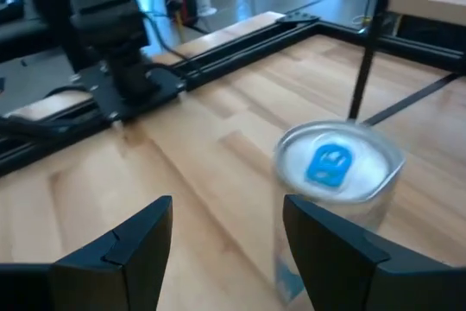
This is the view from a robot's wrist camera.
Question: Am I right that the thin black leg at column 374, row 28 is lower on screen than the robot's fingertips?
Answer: no

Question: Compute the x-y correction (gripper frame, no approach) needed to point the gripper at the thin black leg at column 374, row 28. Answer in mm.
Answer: right by 137 millimetres / up by 75 millimetres

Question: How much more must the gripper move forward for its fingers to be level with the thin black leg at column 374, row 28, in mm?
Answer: approx. 169 millimetres

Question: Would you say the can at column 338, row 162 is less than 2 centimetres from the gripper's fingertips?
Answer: no

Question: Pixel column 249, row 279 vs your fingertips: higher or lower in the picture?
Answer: lower

